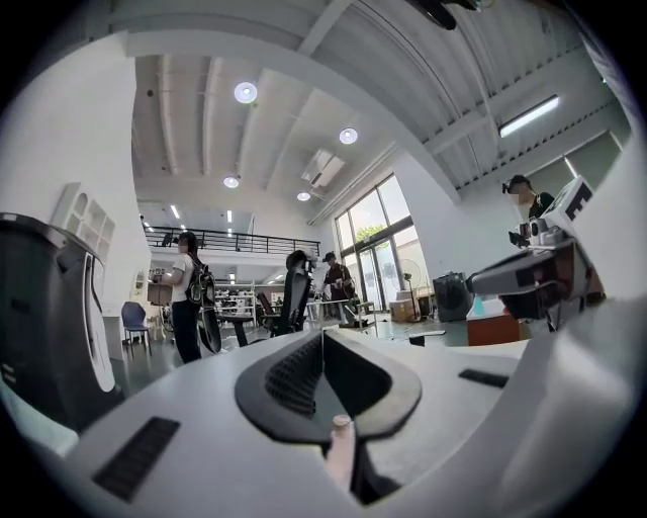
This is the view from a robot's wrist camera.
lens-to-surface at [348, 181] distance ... 5.53 meters
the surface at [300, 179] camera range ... 6.16 meters
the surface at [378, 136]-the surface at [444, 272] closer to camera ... The surface at [444, 272]
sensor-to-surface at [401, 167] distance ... 4.00 meters
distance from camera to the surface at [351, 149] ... 4.85 meters
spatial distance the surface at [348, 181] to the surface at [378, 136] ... 2.01 meters
